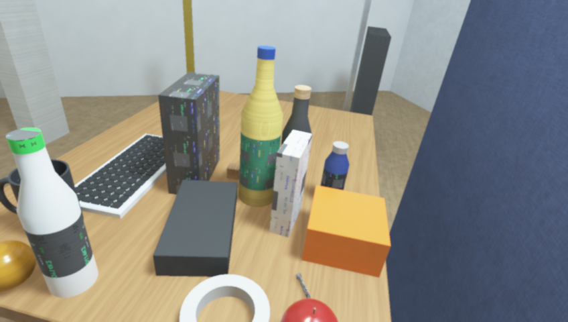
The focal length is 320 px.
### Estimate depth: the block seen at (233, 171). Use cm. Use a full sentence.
The photo places the block seen at (233, 171) at a depth of 70.2 centimeters.

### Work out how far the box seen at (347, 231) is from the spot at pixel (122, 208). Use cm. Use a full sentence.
The real-world distance between the box seen at (347, 231) and the spot at pixel (122, 208) is approximately 40.2 centimeters.

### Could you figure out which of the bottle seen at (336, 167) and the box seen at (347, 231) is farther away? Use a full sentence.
In this photo, of the bottle seen at (336, 167) and the box seen at (347, 231), the more distant one is the bottle.

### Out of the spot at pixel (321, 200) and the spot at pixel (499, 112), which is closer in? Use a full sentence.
Of the spot at pixel (321, 200) and the spot at pixel (499, 112), the lower depth value goes to the spot at pixel (321, 200).

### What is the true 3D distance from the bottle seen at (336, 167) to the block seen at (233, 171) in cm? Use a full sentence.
The block seen at (233, 171) lies at a distance from the bottle seen at (336, 167) of about 23.1 centimeters.

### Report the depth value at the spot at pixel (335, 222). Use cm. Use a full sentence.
The depth of the spot at pixel (335, 222) is 50.8 centimeters.

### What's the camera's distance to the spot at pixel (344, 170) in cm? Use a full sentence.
The camera is separated from the spot at pixel (344, 170) by 62.3 centimeters.

